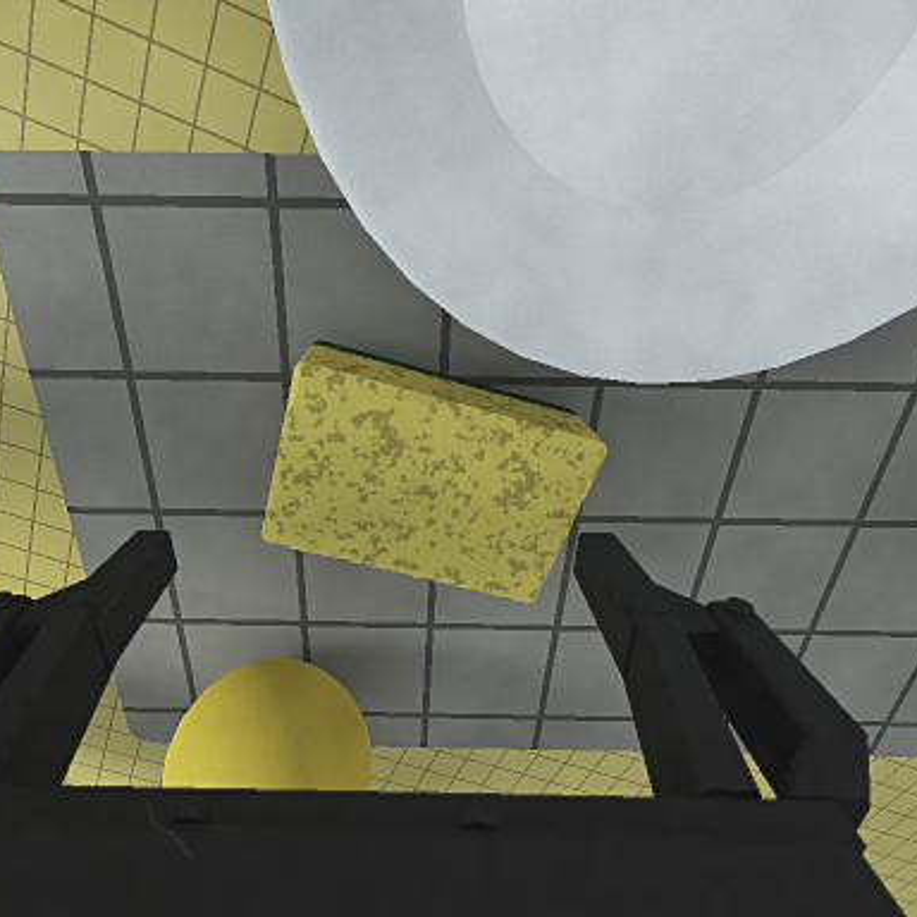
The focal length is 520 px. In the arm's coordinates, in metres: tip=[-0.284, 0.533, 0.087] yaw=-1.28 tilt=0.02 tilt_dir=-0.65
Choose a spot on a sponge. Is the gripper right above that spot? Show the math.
Sponge: pixel (426, 474)
Where the gripper would land: (376, 506)
Offset right in the image ~ 0.015 m
Offset up in the image ~ 0.010 m
Image right, in the arm's axes = (cos(yaw), sin(yaw)) = (cos(-1.28), sin(-1.28)) = (0.287, -0.958)
Image up, in the arm's axes = (-sin(yaw), cos(yaw)) = (0.958, 0.287)
Move = offset right * image right + offset up * image up = 0.015 * (0.287, -0.958) + 0.010 * (0.958, 0.287) = (0.014, -0.011) m
Target = tip + move = (-0.284, 0.533) + (0.014, -0.011) = (-0.270, 0.522) m
Distance to move = sqrt(0.014**2 + (-0.011)**2) = 0.018 m
Lined up (within 0.02 m)? 0.018 < 0.02, so yes
